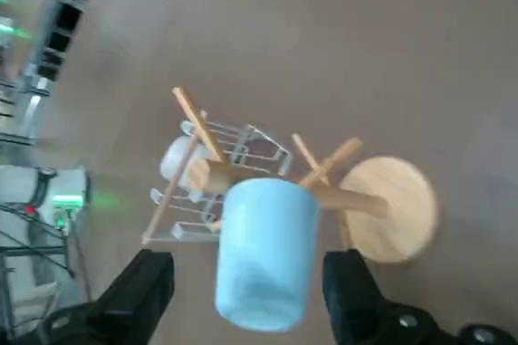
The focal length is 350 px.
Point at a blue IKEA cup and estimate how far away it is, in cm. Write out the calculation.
Pixel: (271, 215)
Edges: (258, 331), (275, 178)
Apparent size = sqrt((275 - 258)**2 + (331 - 178)**2) = 154 px
Physical size ~ 10.1 cm
Depth = focal length * physical size / apparent size = 350 * 10.1 / 154 = 23.0 cm
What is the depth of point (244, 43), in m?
0.775
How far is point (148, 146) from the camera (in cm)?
95.7
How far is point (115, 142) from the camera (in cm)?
109.1
